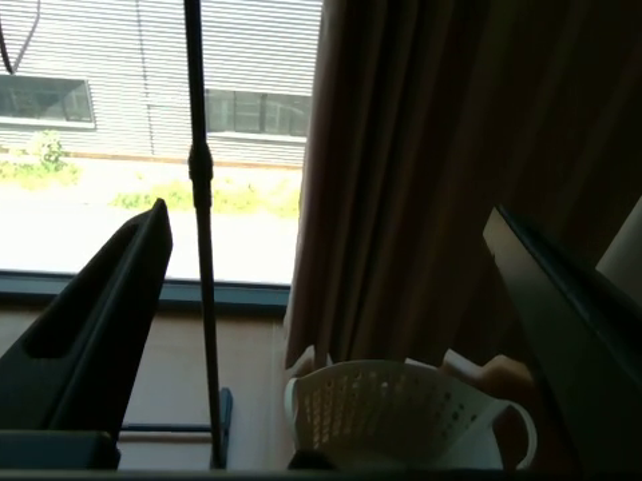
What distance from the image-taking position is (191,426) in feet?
3.713

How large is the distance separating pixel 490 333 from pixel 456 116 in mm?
825

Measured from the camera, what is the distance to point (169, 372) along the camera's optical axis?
1270 millimetres

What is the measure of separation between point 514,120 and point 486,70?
0.150 m

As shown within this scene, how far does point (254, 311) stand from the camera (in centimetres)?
152.8

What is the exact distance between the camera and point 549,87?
0.874 meters

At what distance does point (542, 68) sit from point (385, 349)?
2.909 ft

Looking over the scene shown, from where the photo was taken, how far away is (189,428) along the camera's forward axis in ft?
3.701

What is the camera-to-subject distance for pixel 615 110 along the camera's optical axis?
3.007 feet

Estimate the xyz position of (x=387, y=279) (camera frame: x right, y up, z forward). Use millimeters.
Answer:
(186, -111, 1234)

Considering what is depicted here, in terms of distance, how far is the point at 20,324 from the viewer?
1332 millimetres

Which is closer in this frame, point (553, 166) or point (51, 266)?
point (553, 166)

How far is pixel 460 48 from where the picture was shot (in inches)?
32.34

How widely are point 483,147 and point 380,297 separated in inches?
19.87

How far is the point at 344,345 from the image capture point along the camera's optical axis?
1.362m

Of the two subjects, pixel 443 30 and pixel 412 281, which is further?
pixel 412 281

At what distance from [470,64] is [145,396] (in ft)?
3.826

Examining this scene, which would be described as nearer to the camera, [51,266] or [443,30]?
[443,30]

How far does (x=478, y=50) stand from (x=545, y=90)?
17.2cm

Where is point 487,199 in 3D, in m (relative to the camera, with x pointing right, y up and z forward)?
(0.403, 0.099, 1.072)

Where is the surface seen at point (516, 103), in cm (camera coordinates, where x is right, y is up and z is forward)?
(39.9, 28.0, 90.1)
